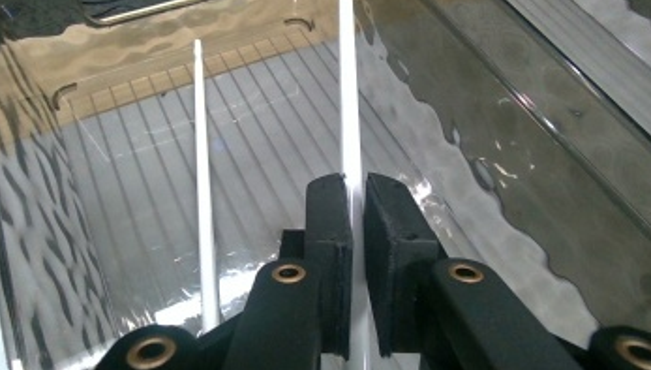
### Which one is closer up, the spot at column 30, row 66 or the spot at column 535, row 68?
The spot at column 535, row 68

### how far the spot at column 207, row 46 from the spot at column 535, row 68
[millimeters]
165 millimetres

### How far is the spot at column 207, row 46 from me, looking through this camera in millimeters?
224 millimetres

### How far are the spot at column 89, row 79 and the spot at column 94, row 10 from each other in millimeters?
38 millimetres

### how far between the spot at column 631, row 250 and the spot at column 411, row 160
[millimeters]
100 millimetres

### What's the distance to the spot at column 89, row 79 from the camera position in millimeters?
207 millimetres

